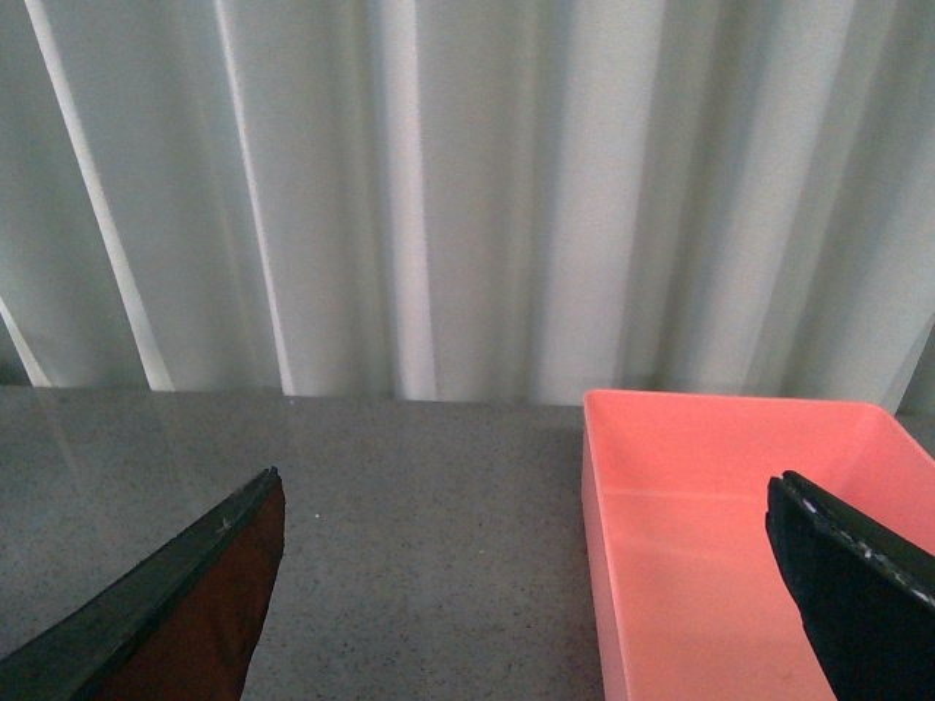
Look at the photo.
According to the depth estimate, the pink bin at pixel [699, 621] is forty-two centimetres from the camera.
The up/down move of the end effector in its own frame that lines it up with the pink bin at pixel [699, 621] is thirty-one centimetres down.
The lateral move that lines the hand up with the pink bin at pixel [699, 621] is sixteen centimetres to the right.
